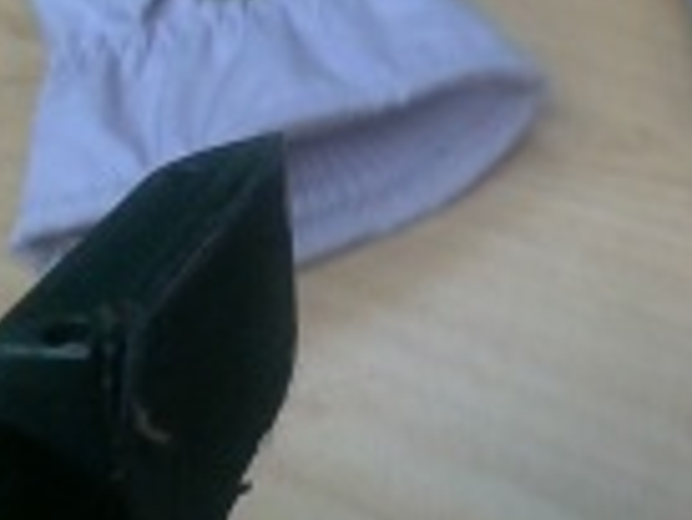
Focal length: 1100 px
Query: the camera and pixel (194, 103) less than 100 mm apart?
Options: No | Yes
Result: No
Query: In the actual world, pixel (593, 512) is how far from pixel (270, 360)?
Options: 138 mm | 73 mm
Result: 138 mm
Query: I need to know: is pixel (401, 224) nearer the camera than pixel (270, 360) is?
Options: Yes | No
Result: No
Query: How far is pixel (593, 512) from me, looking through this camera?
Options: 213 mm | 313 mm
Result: 213 mm
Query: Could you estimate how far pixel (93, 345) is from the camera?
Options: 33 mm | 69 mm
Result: 69 mm
